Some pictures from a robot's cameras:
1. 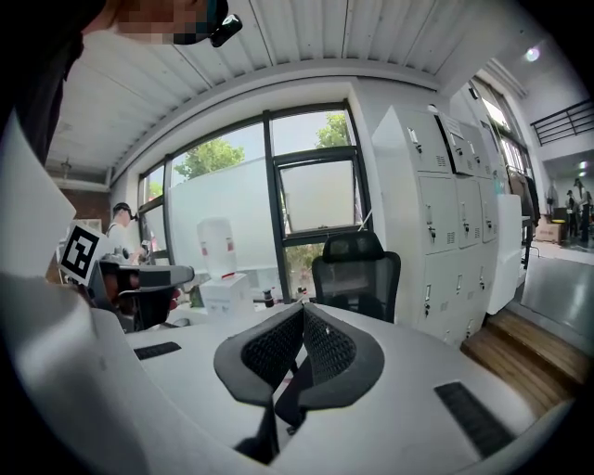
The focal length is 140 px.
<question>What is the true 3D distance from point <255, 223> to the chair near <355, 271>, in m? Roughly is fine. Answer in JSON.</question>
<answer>{"answer_m": 1.1}</answer>
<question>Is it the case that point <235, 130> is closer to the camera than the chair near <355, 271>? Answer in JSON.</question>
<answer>{"answer": false}</answer>
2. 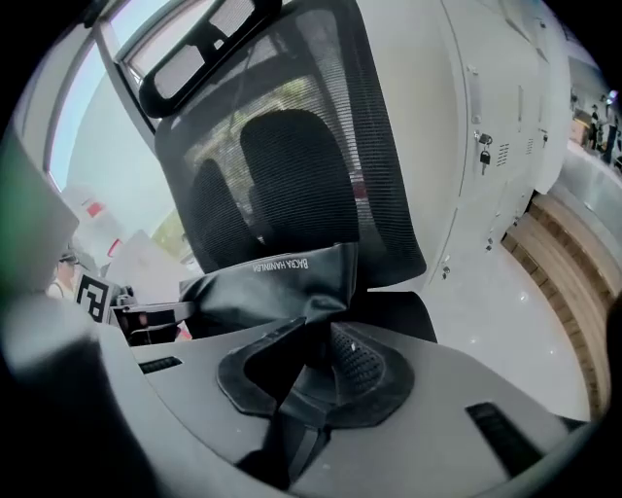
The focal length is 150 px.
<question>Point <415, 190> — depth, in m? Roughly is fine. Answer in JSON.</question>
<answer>{"answer_m": 0.4}</answer>
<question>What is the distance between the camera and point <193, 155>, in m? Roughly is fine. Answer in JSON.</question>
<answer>{"answer_m": 0.2}</answer>
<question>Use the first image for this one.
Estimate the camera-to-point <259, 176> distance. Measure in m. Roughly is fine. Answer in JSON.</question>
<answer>{"answer_m": 1.4}</answer>
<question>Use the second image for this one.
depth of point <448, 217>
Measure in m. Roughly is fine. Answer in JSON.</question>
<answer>{"answer_m": 0.3}</answer>
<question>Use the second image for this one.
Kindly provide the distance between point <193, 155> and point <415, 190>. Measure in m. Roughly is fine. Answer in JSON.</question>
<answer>{"answer_m": 0.6}</answer>
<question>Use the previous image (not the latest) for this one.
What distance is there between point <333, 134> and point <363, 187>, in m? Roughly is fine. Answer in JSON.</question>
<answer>{"answer_m": 0.7}</answer>
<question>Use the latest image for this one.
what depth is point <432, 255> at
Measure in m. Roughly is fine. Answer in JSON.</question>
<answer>{"answer_m": 0.4}</answer>
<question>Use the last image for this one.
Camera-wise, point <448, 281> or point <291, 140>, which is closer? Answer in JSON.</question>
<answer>{"answer": "point <291, 140>"}</answer>
